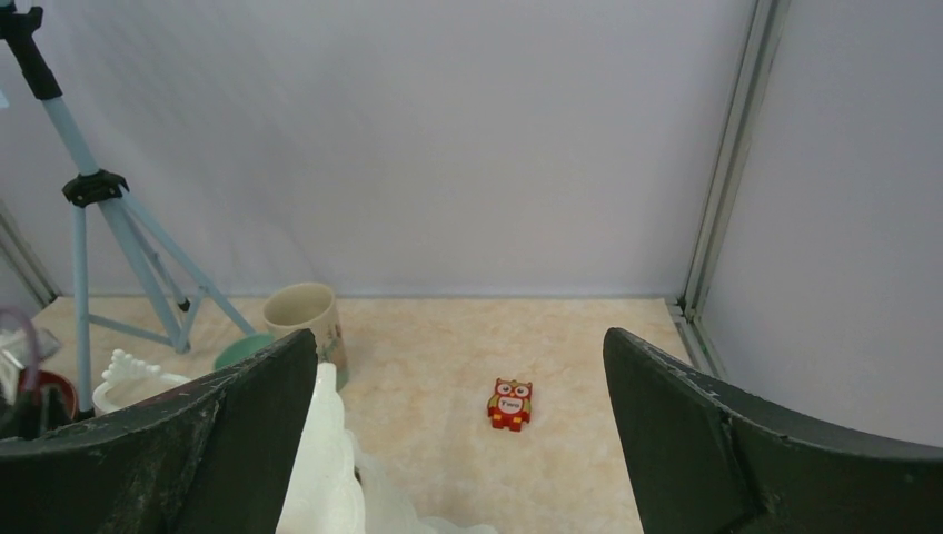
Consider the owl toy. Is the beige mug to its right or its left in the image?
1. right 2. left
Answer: 2. left
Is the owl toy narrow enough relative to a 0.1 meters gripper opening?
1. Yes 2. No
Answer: 1. Yes
